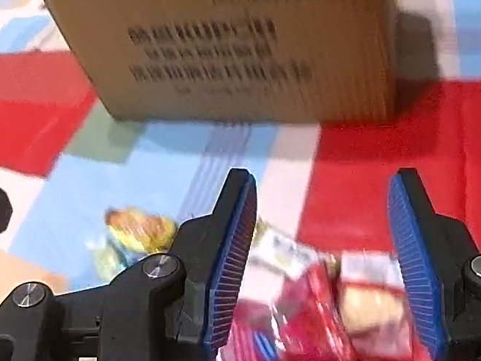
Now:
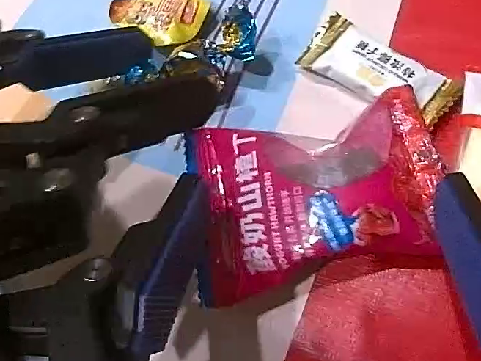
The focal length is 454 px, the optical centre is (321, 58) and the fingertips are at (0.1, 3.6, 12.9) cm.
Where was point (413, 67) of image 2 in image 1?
[309, 253]
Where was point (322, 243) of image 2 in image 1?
[266, 359]
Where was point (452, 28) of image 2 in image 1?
[337, 221]
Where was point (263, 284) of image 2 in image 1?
out of view
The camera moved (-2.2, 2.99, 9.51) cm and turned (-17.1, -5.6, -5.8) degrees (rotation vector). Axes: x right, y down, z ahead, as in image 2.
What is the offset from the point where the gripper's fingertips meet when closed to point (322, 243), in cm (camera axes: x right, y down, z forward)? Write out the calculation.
Match in image 1: (266, 359)
Lens distortion: too large to triangulate
Estimated depth ≈ 11.4 cm
Right of the camera ≈ 0.0 cm
Down from the camera ≈ 4.9 cm
Offset = (right, down, depth) − fingertips = (0.0, 4.9, 11.4) − (0.1, 3.6, 12.9) = (-0.1, 1.3, -1.5) cm
If I closed now, would that point be between the fingertips? yes
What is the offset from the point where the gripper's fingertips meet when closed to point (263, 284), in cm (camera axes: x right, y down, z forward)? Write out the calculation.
Match in image 1: out of view, so can't triangulate
Estimated depth ≈ 11.3 cm
Right of the camera ≈ -1.6 cm
Down from the camera ≈ 6.2 cm
Offset = (right, down, depth) − fingertips = (-1.6, 6.2, 11.3) − (0.1, 3.6, 12.9) = (-1.7, 2.6, -1.6) cm
If I closed now, would that point be between the fingertips? no
